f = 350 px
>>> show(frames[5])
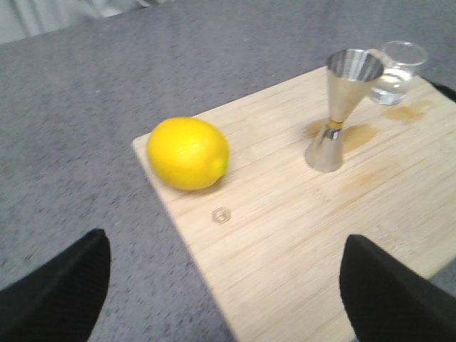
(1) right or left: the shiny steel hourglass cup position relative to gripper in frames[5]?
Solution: Right
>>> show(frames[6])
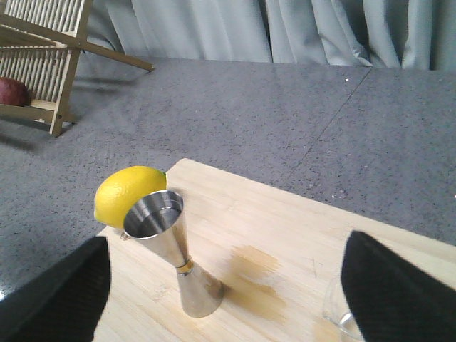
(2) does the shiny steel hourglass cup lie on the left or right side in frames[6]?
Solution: Left
